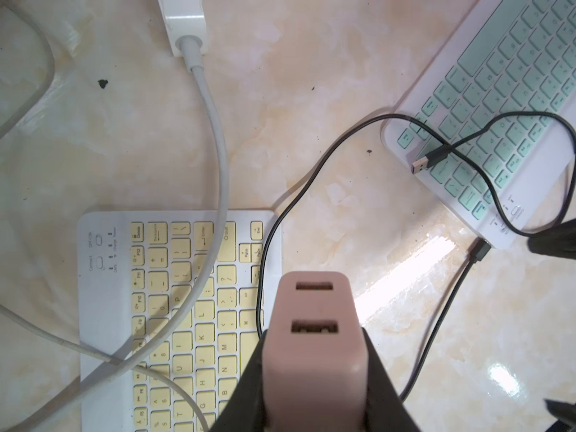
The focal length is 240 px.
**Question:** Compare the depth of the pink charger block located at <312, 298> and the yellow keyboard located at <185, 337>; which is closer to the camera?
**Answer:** the pink charger block

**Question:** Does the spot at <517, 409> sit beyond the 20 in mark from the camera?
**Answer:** no

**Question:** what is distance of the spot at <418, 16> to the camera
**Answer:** 7.5 in

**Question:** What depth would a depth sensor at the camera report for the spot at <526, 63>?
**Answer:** 7.5 in

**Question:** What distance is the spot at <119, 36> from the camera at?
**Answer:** 7.4 in

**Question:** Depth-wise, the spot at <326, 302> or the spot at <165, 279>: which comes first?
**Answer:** the spot at <326, 302>

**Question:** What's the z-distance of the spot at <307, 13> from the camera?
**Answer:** 7.5 in

